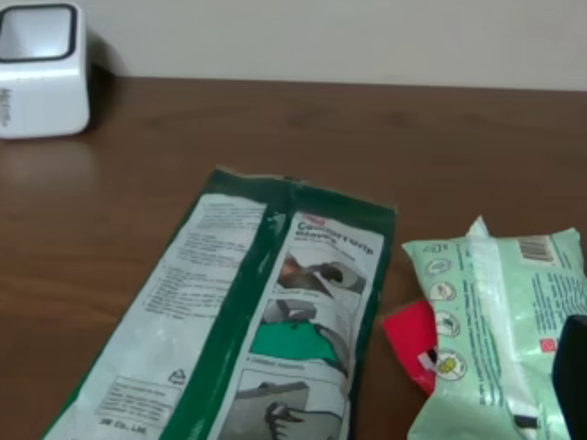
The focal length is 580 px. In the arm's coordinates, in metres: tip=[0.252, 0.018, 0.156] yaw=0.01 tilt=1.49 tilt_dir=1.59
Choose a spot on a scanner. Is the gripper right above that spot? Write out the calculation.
Scanner: at (36, 72)
Going straight down, the gripper lands: below the image
Error right in the image ≈ -0.179 m
Error up in the image ≈ 0.374 m
Image right, in the arm's axes = (cos(yaw), sin(yaw)) = (cos(0.01), sin(0.01)) = (1.000, 0.010)
Image up, in the arm's axes = (-sin(yaw), cos(yaw)) = (-0.010, 1.000)
Move = error right × image right + error up × image up = -0.179 × (1.000, 0.010) + 0.374 × (-0.010, 1.000) = (-0.183, 0.372) m
Target = tip + move = (0.252, 0.018) + (-0.183, 0.372) = (0.069, 0.390) m
Length of the move = √((-0.183)² + 0.372²) = 0.415 m
Lined up (within 0.02 m)? 0.415 ≥ 0.02, so no
